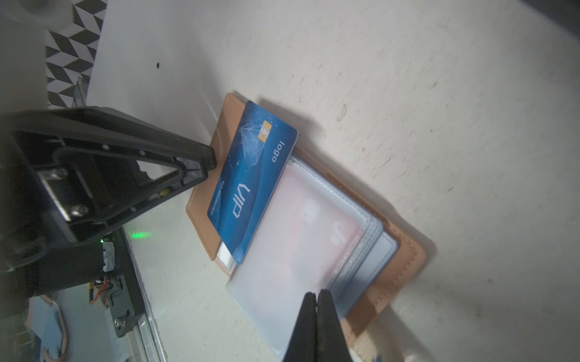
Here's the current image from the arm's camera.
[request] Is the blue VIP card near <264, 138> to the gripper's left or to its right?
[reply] Left
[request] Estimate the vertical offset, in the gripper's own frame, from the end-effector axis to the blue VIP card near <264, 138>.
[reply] Up 60 millimeters
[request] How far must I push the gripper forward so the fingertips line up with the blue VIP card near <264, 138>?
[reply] 48 millimeters
